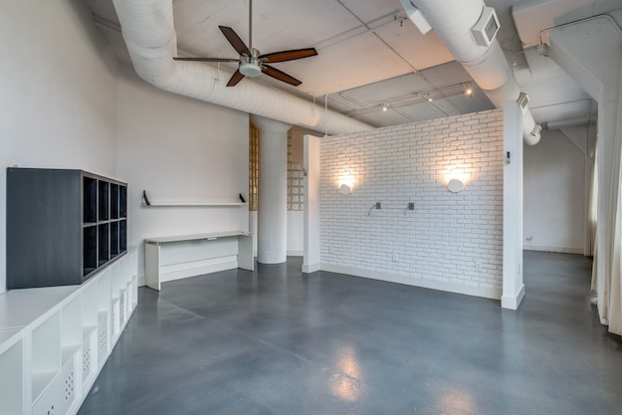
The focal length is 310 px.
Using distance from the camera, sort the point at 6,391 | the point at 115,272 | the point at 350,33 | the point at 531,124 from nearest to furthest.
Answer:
the point at 6,391, the point at 115,272, the point at 350,33, the point at 531,124

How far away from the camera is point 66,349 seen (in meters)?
2.08

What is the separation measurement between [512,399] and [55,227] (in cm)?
342

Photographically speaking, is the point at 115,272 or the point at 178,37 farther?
the point at 178,37

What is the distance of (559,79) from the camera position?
5579 millimetres

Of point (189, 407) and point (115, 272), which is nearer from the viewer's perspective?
point (189, 407)

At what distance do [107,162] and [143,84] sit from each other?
5.40 feet

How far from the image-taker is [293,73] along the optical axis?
5417mm

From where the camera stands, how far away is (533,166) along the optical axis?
30.7ft

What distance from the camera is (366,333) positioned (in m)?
3.29

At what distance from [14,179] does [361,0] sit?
3.69m

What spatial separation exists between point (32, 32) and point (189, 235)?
383cm

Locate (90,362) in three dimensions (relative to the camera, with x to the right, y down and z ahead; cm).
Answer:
(-167, 118, 233)

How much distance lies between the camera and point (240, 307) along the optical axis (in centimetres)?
416

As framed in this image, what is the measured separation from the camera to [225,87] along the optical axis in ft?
15.8

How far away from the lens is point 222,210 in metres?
6.50

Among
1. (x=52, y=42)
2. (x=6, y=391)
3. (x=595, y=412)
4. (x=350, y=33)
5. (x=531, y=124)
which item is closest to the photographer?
(x=6, y=391)

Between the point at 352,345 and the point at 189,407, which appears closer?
the point at 189,407

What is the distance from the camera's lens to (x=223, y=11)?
3742mm

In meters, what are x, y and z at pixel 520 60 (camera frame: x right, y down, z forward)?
(3.39, -2.38, 4.89)

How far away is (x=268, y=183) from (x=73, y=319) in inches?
210

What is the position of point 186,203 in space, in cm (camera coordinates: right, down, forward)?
(-232, -7, 571)

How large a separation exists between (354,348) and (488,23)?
11.2 feet
